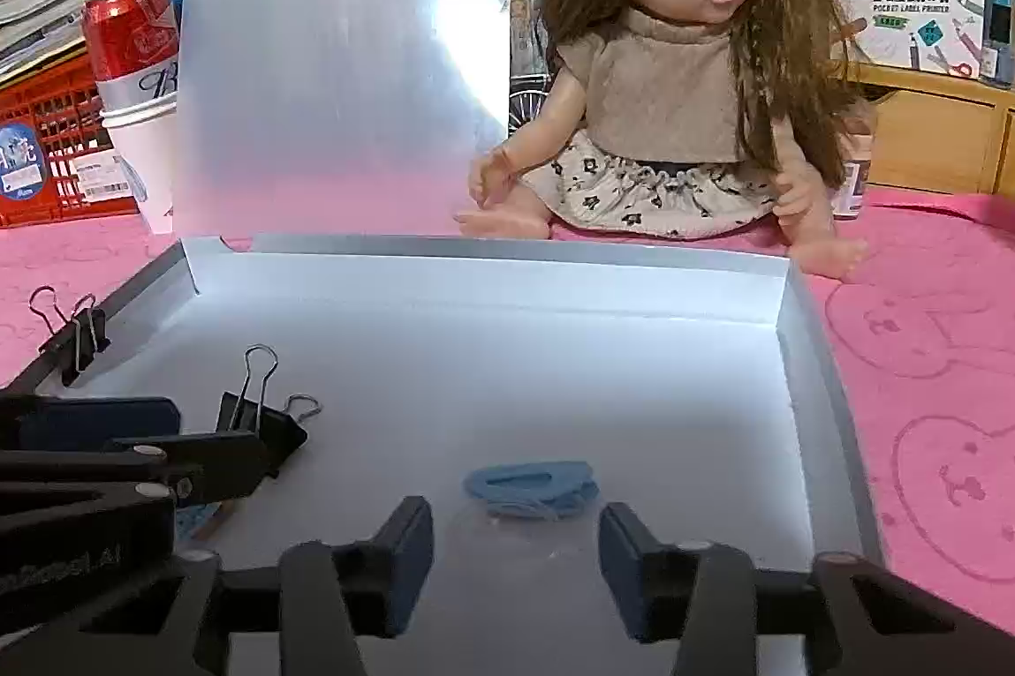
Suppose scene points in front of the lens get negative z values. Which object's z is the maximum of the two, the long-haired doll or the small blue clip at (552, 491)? The small blue clip.
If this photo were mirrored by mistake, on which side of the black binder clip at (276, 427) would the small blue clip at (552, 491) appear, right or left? Left.
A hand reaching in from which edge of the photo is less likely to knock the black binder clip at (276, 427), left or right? Right.
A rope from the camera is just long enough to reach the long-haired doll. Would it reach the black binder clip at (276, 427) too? Yes.
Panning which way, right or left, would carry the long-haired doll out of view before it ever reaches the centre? Left.
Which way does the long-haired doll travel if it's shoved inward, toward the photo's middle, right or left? Left.
